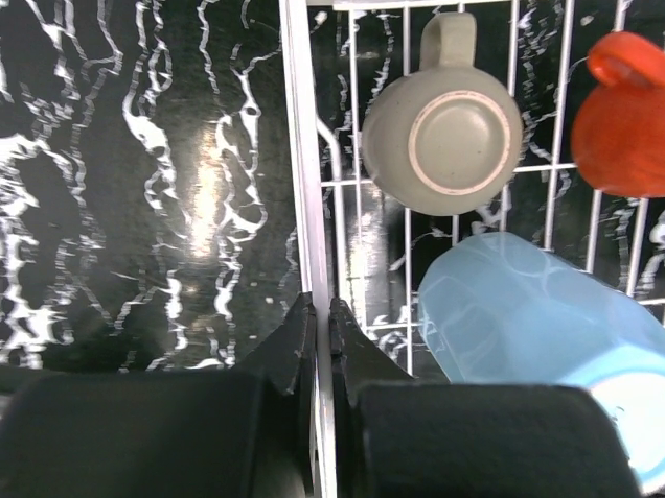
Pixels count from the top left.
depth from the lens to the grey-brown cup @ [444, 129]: 15.2 centimeters
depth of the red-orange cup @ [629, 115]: 18.0 centimeters
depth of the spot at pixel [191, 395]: 3.8 centimeters
